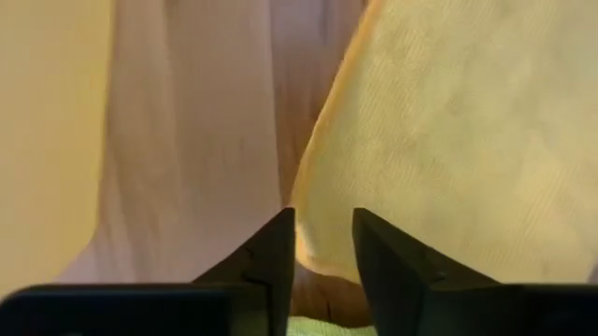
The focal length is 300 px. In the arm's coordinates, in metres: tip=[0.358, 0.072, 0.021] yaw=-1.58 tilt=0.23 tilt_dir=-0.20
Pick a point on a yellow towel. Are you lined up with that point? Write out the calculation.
Yellow towel: at (453, 146)
Going straight down, the gripper lands at: (320, 202)
Error right in the picture ≈ 0.064 m
Error up in the picture ≈ 0.026 m
Picture right, in the arm's axes = (cos(yaw), sin(yaw)) = (cos(-1.58), sin(-1.58)) = (-0.009, -1.000)
Picture up, in the arm's axes = (-sin(yaw), cos(yaw)) = (1.000, -0.009)
Move = error right * picture right + error up * picture up = 0.064 * (-0.009, -1.000) + 0.026 * (1.000, -0.009) = (0.025, -0.064) m
Goal = tip + move = (0.358, 0.072) + (0.025, -0.064) = (0.383, 0.008) m
Distance to move = sqrt(0.025^2 + (-0.064)^2) = 0.069 m
Lined up (within 0.02 m)? 0.069 >= 0.02, so no
